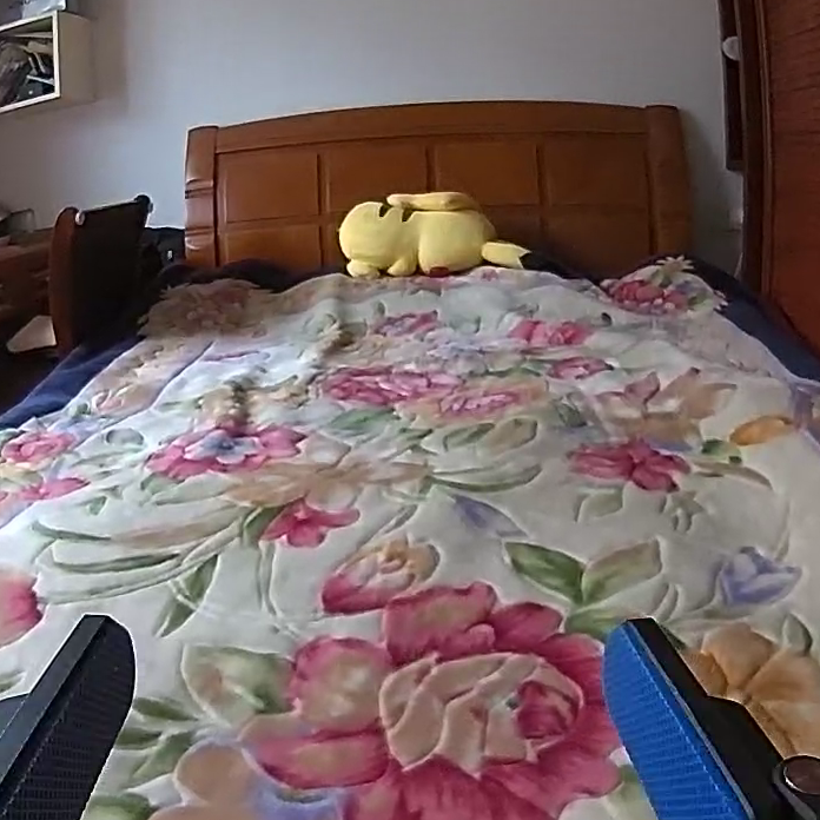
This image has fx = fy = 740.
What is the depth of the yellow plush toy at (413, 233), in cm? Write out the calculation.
Actual span ~ 37.3 cm
Edges: (339, 236), (495, 231)
Apparent span = sqrt((495 - 339)**2 + (236 - 231)**2) = 156 px
Depth = focal length * actual span / apparent span = 740 * 37.3 / 156 = 176.9 cm
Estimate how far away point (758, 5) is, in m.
1.340
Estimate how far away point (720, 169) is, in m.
1.859
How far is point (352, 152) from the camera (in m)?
1.908
